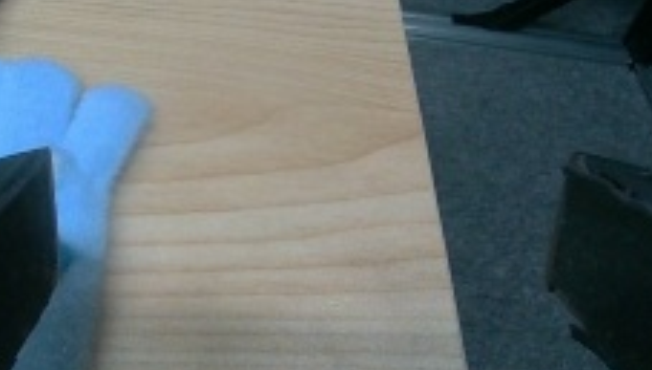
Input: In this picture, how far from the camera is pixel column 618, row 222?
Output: approx. 8cm
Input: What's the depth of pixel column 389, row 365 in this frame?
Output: approx. 13cm
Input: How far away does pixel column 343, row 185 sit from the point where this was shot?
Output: approx. 16cm
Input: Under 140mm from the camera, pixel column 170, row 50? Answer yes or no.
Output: no
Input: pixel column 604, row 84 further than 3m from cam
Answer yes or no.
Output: no
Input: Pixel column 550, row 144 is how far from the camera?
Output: approx. 107cm
